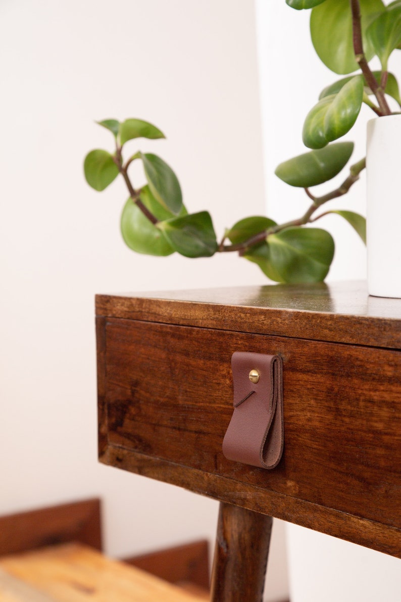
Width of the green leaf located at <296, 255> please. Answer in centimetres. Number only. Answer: 4.8
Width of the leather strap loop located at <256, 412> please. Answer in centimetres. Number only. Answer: 3.3
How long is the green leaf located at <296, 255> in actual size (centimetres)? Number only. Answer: 7.5
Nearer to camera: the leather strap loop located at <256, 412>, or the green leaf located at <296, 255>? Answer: leather strap loop
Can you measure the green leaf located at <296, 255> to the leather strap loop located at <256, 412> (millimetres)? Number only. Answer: 237
